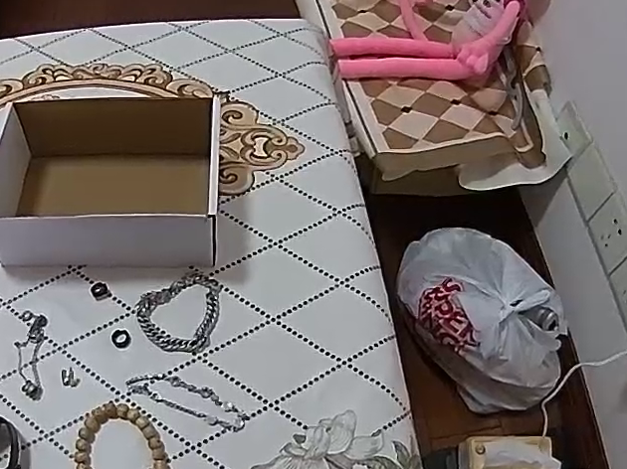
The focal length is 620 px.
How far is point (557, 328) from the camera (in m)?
0.81
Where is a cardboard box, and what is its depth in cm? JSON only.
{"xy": [104, 178], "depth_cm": 51.2}
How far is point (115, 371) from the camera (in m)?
0.44
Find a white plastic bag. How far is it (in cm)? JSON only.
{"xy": [481, 312], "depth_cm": 79.1}
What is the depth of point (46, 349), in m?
0.44
